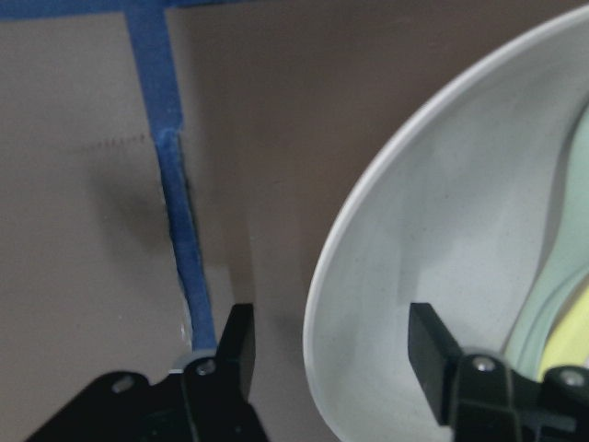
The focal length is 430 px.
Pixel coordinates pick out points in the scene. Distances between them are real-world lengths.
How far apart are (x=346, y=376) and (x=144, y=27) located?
133 mm

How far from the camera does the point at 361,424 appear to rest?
16.7 centimetres

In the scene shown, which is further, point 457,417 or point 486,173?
point 486,173

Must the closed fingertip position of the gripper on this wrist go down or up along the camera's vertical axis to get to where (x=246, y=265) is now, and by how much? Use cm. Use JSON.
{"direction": "up", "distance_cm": 2.2}

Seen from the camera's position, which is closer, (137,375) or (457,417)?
(457,417)

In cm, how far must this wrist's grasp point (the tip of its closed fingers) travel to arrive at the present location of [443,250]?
4.9

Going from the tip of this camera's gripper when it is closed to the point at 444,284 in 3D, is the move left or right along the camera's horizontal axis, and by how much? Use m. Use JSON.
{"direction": "right", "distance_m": 0.044}

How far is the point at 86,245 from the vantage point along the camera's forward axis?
13.5 centimetres

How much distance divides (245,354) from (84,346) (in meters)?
0.066

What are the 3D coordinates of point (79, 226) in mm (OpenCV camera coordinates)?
(-68, 2, 132)

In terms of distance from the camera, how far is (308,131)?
0.132 metres

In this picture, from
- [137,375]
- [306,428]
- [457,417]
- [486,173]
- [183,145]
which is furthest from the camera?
[306,428]

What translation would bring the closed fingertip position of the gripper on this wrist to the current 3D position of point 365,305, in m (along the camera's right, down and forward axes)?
(0.012, -0.007, 0.002)

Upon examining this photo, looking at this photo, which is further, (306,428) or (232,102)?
(306,428)

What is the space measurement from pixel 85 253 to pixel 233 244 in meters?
0.047

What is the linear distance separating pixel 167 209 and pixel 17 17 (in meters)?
0.062

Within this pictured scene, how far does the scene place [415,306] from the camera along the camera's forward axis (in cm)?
14.9

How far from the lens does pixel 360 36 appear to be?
12.2 centimetres

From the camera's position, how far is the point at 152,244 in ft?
0.459

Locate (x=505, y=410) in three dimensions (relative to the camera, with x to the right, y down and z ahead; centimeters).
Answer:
(4.0, 3.7, 8.3)

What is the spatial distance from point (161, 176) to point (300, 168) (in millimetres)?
43

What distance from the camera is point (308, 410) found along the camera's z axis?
19.4cm

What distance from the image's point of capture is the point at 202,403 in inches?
3.55

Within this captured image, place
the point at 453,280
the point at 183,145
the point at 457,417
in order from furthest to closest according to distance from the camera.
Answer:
the point at 453,280 > the point at 183,145 > the point at 457,417

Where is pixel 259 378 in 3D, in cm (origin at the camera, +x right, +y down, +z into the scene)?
(-1.7, 6.6, 17.8)

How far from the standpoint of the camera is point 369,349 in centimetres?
17.0

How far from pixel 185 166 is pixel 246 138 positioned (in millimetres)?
20
